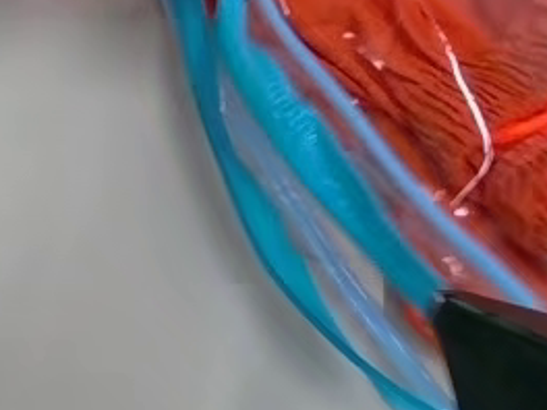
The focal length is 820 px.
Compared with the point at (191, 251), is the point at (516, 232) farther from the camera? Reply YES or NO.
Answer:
NO.
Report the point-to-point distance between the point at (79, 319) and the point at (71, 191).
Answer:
Approx. 0.047 meters.
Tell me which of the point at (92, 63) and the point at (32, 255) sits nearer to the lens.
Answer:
The point at (32, 255).
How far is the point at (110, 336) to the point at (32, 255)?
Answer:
Approx. 0.039 meters.
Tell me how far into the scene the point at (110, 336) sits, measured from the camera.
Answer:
Approx. 0.226 meters.
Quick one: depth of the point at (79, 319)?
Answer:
Approx. 0.229 meters.
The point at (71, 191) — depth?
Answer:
Approx. 0.256 meters.
